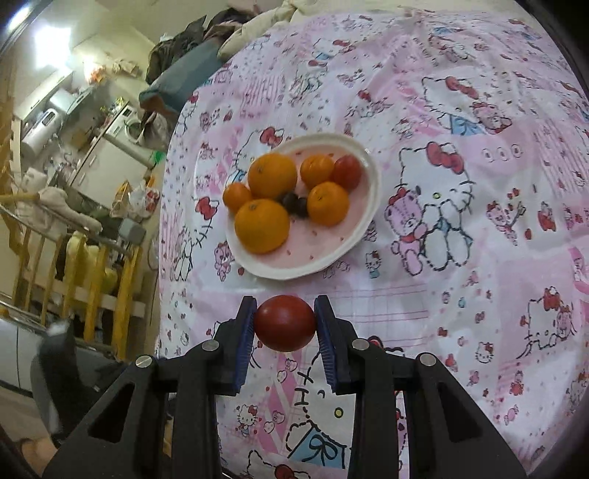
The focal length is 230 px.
Input: How far off is the surface at (198,210) from whoever took this picture? No need to be exact.
Output: 32 centimeters
Input: How far away from the viewer does the surface at (449,327) sit? No need to be exact.
Output: 14 centimeters
Input: Report the depth value at the surface at (332,158). No need to be exact.
Output: 27 centimeters
